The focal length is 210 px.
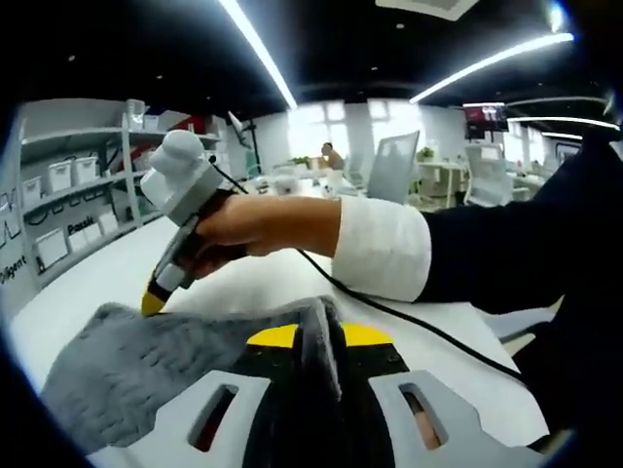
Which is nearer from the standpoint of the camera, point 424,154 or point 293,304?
point 293,304

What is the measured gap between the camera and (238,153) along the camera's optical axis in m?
4.827

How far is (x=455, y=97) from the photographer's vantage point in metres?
3.685

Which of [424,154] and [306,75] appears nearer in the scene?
[306,75]

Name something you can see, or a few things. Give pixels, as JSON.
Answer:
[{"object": "black cable", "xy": [412, 320]}, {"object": "grey towel", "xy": [127, 366]}, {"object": "white table", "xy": [97, 268]}]

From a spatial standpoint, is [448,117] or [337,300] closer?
[337,300]

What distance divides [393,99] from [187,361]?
6354 mm

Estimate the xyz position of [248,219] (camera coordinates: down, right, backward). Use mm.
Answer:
(-13, -60, -180)

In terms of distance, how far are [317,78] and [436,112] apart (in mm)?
3614

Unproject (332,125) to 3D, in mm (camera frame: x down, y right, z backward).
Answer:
(-2892, 457, -4963)

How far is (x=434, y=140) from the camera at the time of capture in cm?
471.0

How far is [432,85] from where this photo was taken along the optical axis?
323.5cm

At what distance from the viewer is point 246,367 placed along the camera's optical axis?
6.9cm

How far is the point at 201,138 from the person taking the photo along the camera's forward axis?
10.793ft

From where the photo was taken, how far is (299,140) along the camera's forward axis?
200.95 inches

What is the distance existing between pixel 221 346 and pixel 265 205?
0.438 ft

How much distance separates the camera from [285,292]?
0.228 m

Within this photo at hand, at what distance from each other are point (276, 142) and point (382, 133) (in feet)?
9.372
